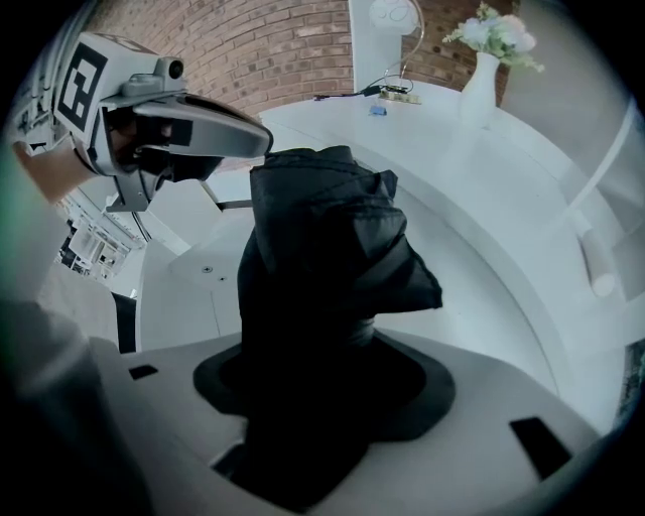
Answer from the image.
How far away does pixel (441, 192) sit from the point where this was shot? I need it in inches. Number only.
3.6
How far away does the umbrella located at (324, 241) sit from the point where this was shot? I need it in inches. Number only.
2.9
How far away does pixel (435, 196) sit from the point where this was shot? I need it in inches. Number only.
3.8
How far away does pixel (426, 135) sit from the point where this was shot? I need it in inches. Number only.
4.7
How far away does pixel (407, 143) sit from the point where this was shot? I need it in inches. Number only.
4.7
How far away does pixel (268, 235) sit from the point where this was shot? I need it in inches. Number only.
3.1
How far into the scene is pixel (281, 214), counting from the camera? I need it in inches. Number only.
3.1
